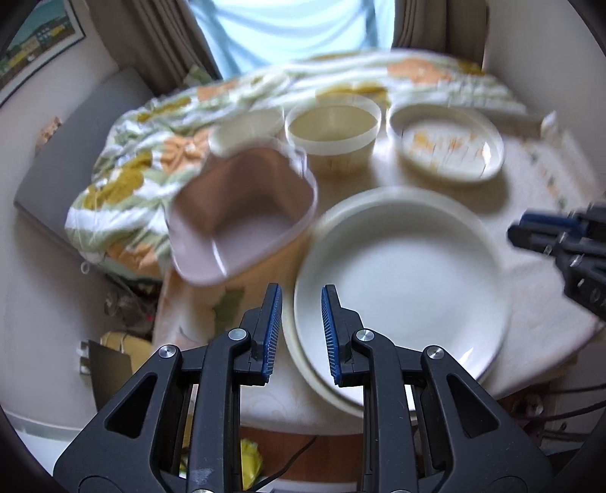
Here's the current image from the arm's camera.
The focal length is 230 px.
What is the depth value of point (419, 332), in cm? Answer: 16.2 centimetres
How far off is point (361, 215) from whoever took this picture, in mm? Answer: 187 millimetres
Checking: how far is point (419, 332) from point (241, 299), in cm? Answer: 16.5 centimetres
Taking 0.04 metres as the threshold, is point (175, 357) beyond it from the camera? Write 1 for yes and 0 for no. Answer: 1
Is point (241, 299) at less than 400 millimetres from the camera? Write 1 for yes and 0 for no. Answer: 1
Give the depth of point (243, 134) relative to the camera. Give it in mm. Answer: 312 millimetres
